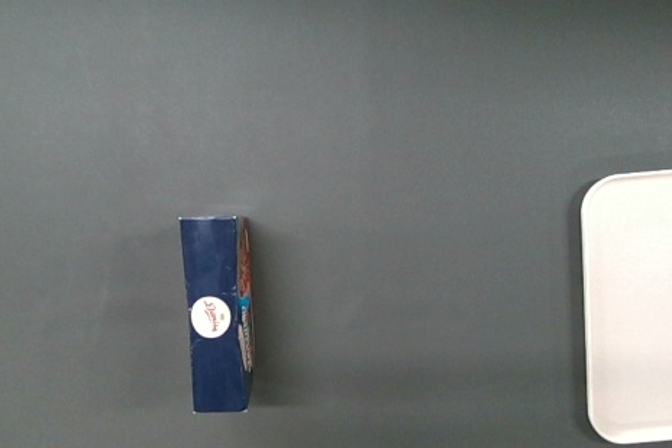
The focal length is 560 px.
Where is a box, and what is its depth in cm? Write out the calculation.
Location: (216, 315)
Endpoints: (213, 217), (226, 411)
Apparent size = √((226 − 213)² + (411 − 217)²) = 194 px
Physical size ≈ 15.8 cm
Distance from the camera = focal length × physical size ÷ apparent size = 560 × 15.8 ÷ 194 = 45.6 cm
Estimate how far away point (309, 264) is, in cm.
54.6
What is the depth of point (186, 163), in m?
0.533
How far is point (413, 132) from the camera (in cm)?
53.1
